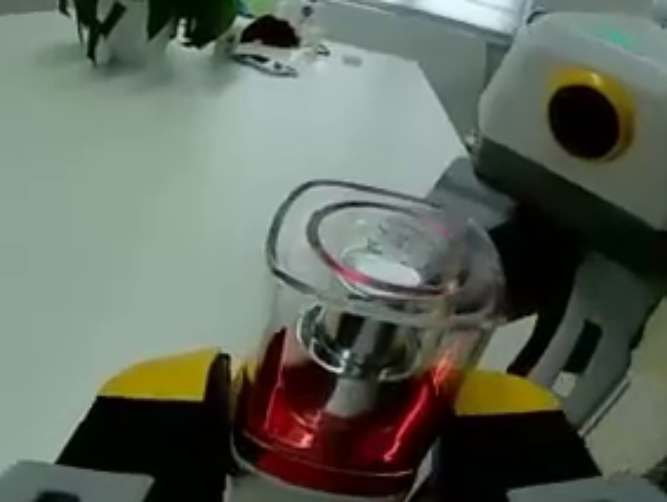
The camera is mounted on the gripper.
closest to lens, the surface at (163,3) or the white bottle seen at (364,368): white bottle seen at (364,368)
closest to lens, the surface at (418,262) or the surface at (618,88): surface at (418,262)
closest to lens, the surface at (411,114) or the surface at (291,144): surface at (291,144)
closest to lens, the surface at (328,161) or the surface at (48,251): surface at (48,251)
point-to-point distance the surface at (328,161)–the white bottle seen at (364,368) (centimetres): 53.6
